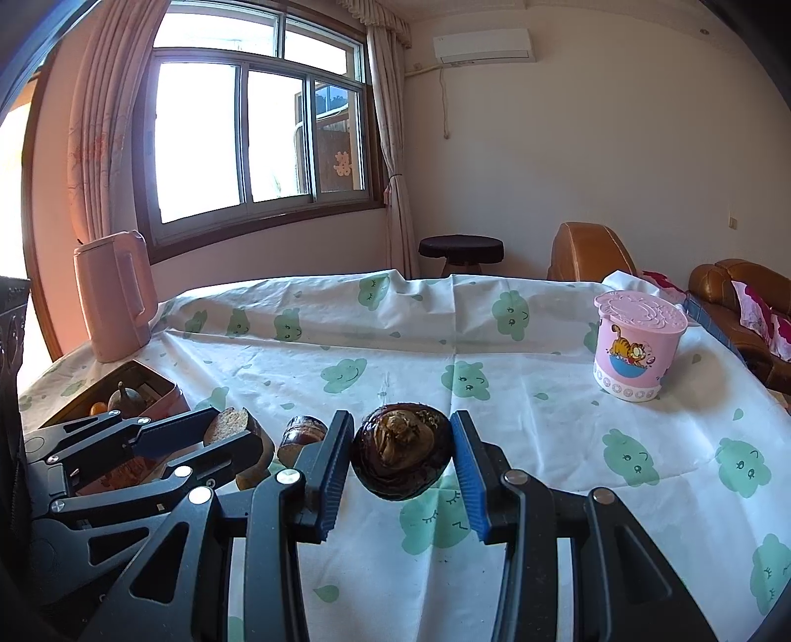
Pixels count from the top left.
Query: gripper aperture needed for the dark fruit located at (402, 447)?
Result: Approx. 1.4 in
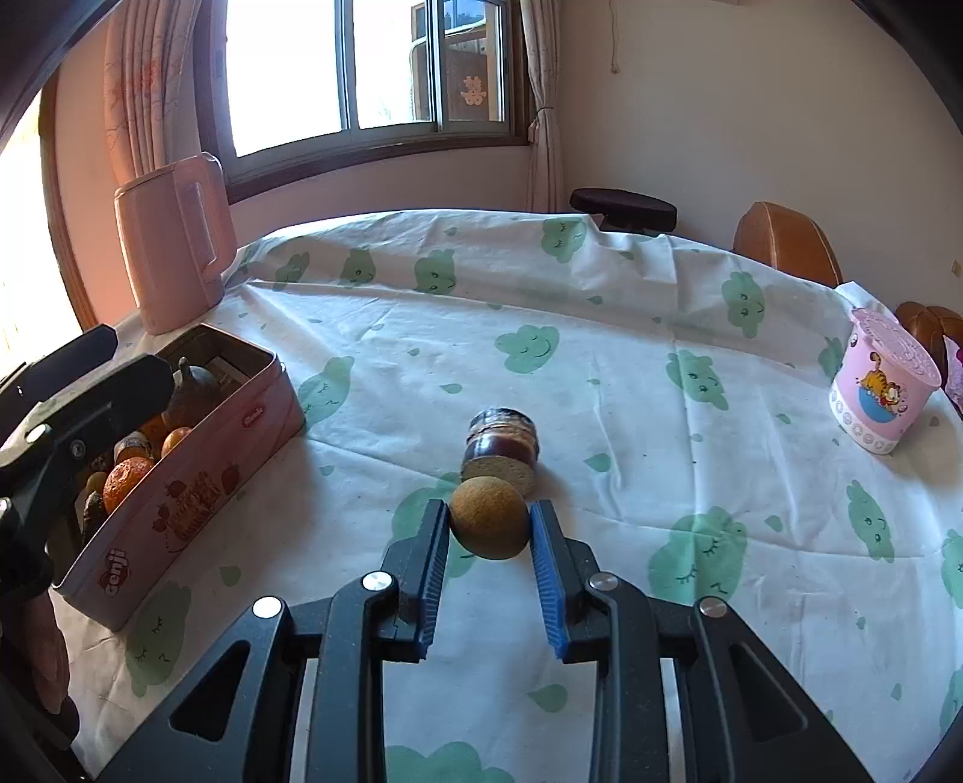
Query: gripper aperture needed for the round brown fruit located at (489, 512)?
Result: Approx. 1.0 in
